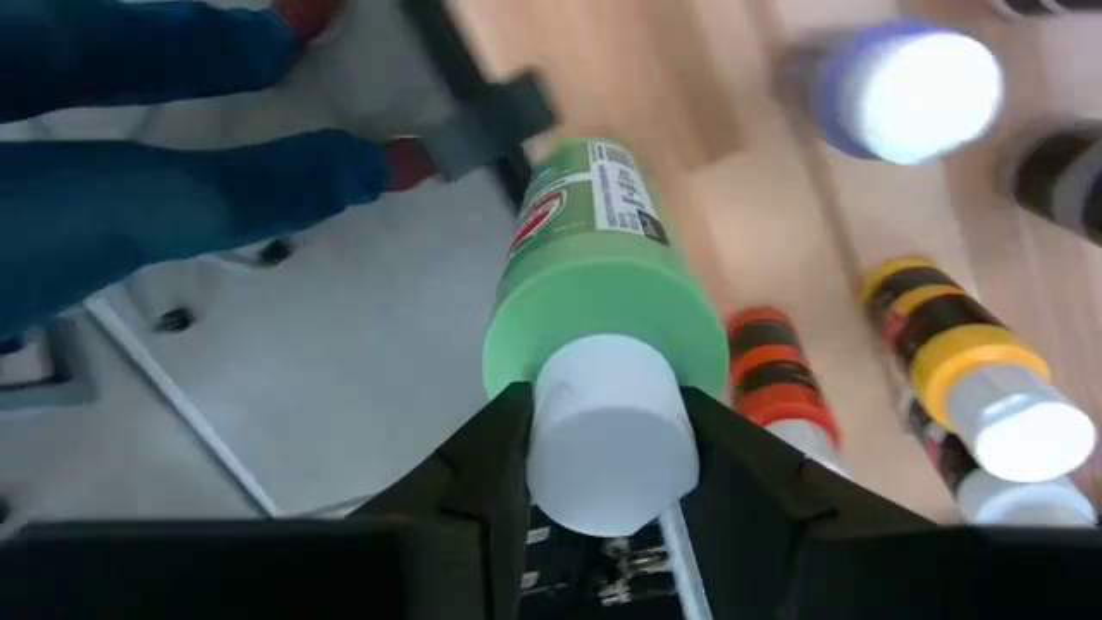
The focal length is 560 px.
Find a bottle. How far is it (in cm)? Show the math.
Pixel: (606, 328)
Endpoints: (486, 386), (703, 292)
Apparent size = sqrt((703 - 486)^2 + (386 - 292)^2) = 236 px
Real size: about 4.6 cm
Distance from the camera = focal length * real size / apparent size = 560 * 4.6 / 236 = 10.9 cm
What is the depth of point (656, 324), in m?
0.106
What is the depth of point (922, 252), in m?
0.225
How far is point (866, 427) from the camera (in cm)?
26.5
